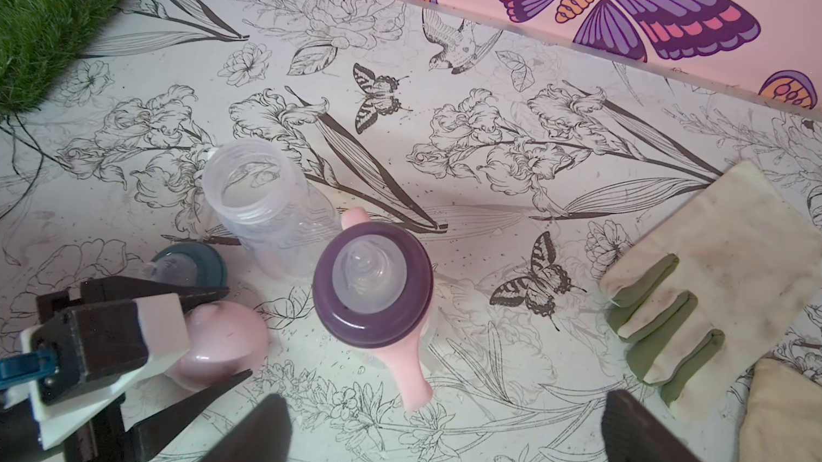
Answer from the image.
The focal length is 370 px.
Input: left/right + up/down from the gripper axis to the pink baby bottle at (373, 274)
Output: 1.5 inches to the left, 1.1 inches down
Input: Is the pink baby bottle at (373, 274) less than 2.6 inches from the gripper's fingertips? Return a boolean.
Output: false
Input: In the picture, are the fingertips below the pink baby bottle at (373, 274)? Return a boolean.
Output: true
